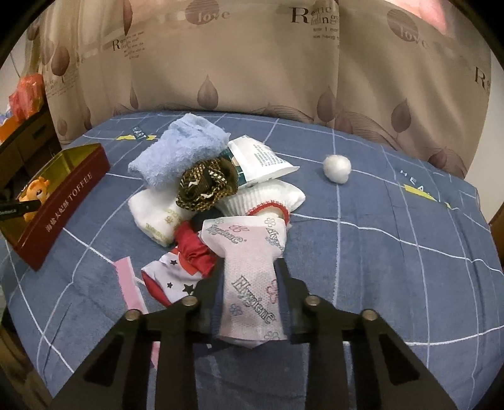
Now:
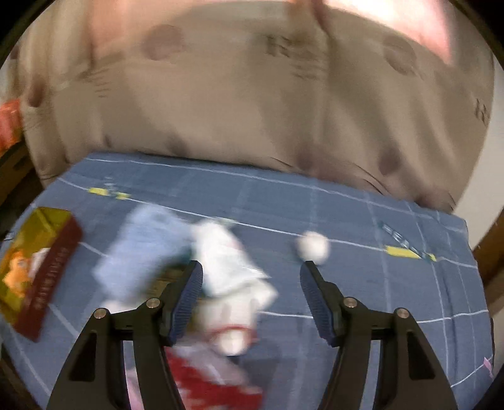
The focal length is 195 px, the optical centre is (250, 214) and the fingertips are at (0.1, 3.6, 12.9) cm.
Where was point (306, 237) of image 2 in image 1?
[331, 157]
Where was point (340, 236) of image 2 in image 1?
[360, 168]
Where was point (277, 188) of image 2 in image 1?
[301, 132]
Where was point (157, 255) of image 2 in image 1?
[197, 145]
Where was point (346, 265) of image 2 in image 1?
[368, 189]
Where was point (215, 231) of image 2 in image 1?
[249, 141]
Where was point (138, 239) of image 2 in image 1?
[177, 137]
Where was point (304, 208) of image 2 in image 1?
[326, 146]
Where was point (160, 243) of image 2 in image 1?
[201, 138]
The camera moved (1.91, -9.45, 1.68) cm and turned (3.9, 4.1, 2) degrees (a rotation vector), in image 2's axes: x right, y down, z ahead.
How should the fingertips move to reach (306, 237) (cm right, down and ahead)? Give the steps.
Match in image 1: (331, 157)
Lens distortion: too large to triangulate
Estimated depth ~ 24.1 cm
Right of the camera ~ 7.1 cm
Down from the camera ~ 3.0 cm
From the fingertips = (right, down, depth) - fingertips = (7.1, 3.0, 24.1) - (0.1, 3.6, 12.9) = (7.0, -0.6, 11.2) cm
If I closed now, would that point be between the fingertips? no
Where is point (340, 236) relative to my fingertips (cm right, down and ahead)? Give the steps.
Match in image 1: (360, 168)
Lens distortion: too large to triangulate
Estimated depth ~ 27.8 cm
Right of the camera ~ 13.9 cm
Down from the camera ~ 3.4 cm
From the fingertips = (right, down, depth) - fingertips = (13.9, 3.4, 27.8) - (0.1, 3.6, 12.9) = (13.8, -0.2, 14.9) cm
If I closed now, would that point be between the fingertips? no
